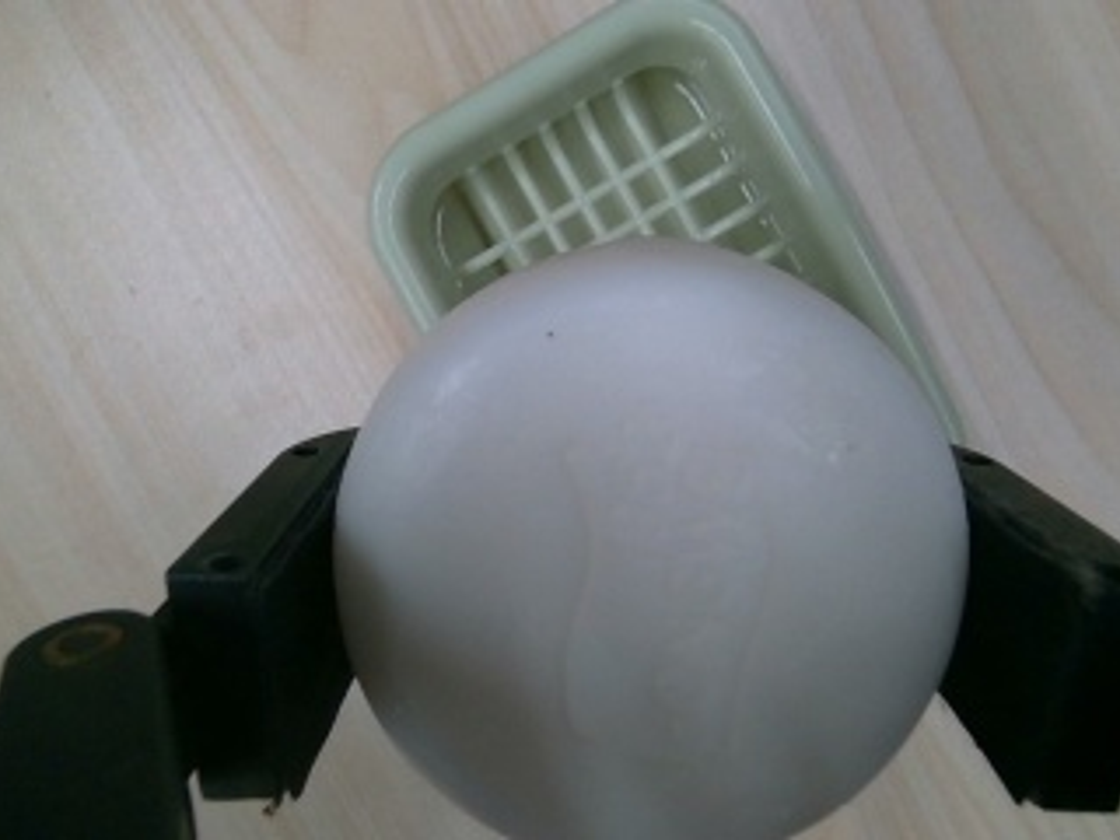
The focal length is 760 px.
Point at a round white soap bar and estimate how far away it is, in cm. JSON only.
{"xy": [652, 509], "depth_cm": 6.8}
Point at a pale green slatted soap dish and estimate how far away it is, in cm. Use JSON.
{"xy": [631, 138], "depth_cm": 16.7}
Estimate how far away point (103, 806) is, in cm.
4.8
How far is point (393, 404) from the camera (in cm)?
7.5
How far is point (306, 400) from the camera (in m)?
0.19
